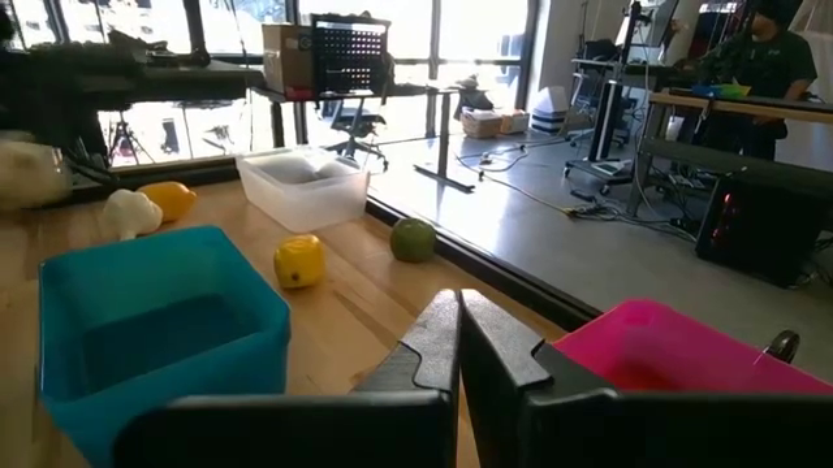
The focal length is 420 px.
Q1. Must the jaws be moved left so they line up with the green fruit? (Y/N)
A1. Y.

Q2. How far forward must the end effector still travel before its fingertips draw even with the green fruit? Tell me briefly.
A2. About 339 millimeters along the axis.

